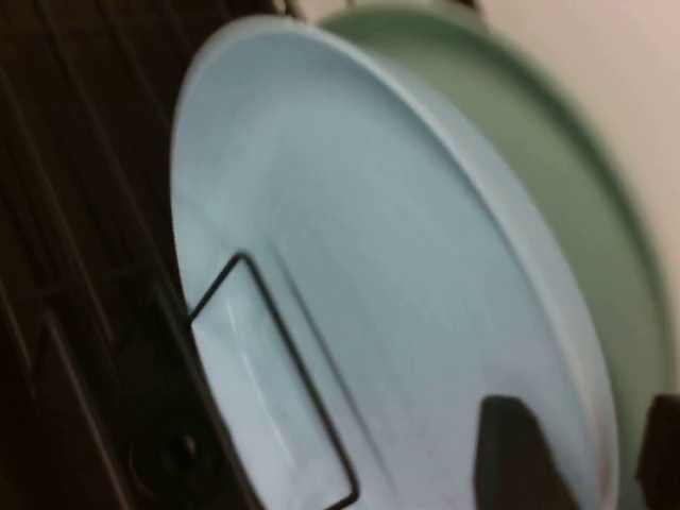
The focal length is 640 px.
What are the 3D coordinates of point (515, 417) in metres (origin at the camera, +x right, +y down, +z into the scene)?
(0.030, 0.025, 0.105)

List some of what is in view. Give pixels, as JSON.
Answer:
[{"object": "green plate", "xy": [579, 202]}]

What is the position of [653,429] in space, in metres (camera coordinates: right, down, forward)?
(0.058, 0.030, 0.117)

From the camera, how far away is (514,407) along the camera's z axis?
109 mm

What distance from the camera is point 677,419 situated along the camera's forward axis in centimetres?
10.9

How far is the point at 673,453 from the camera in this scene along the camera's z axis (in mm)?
110

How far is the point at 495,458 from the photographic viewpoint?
9.4cm

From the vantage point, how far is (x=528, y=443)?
0.10m

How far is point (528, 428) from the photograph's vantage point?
0.329ft

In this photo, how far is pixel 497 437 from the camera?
9.8 centimetres

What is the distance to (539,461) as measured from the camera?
0.296 feet
